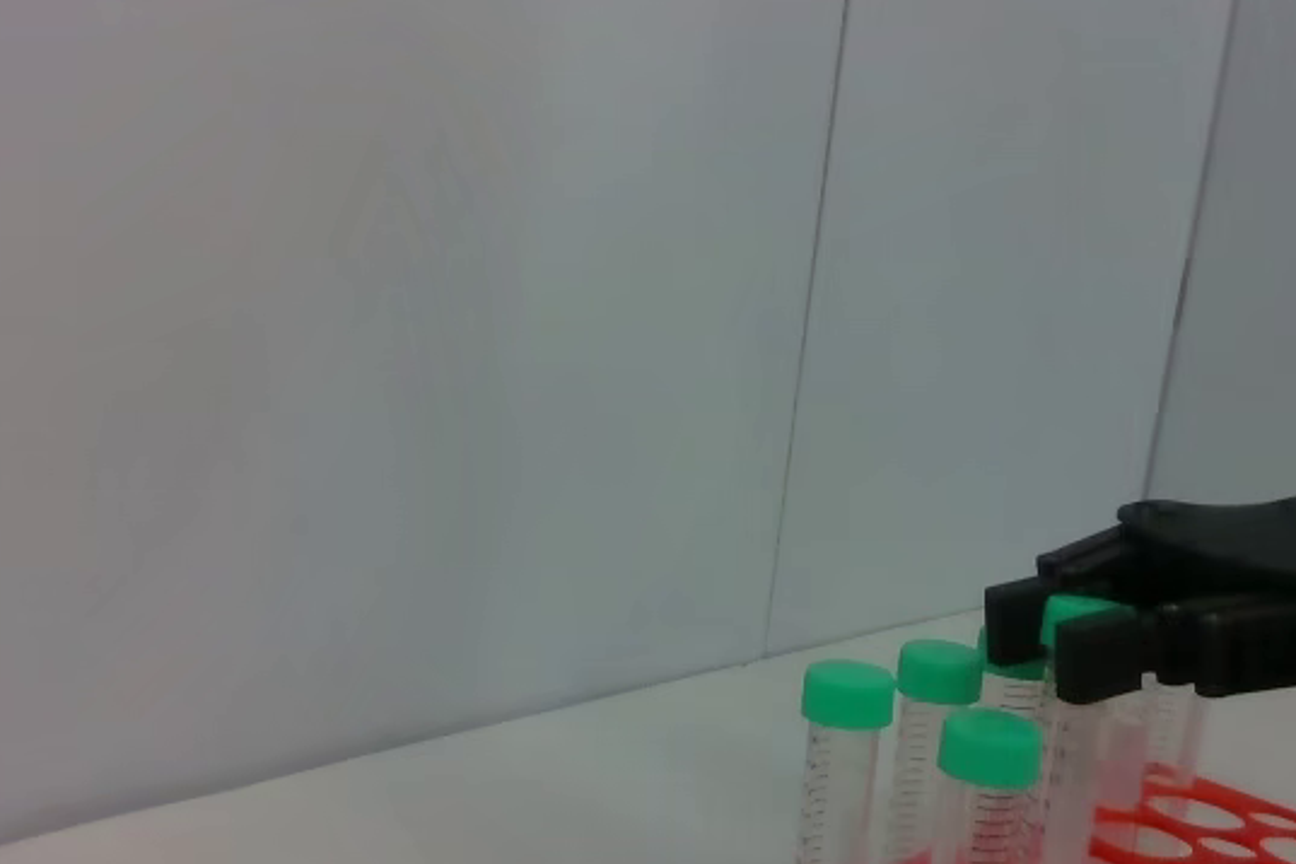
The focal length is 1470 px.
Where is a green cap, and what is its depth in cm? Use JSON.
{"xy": [848, 696], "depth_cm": 33.0}
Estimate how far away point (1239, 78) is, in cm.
92.1
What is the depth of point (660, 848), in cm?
51.1
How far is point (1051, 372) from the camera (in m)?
0.864
